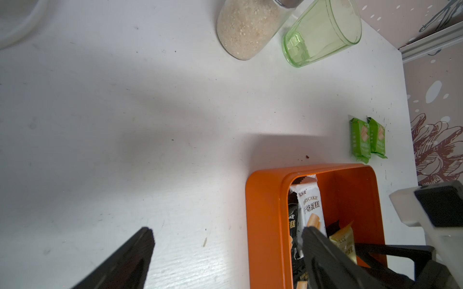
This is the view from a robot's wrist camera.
**Question:** Would the translucent green cup have to move rightward in the picture to reach its centre?
**Answer:** no

**Question:** If the gripper pulled the translucent green cup sideways toward itself, which way would the translucent green cup slide, right or left, from the camera's view?
**Answer:** left

**Question:** Plotting raw top-origin pixel (x, y) centers on a standard y-up chart, which point sits nearer the chart's top, the translucent green cup or the green packet at (x=377, y=128)?
**Answer:** the green packet

**Question:** If the camera's far clipping plane were pulled steadily inward, which of the translucent green cup or the green packet at (x=377, y=128) would get clipped first?
**Answer:** the green packet

**Question:** In top-left-origin pixel coordinates, is the y of the green packet at (x=377, y=128) minus the y of the translucent green cup negative or positive?
**Answer:** positive

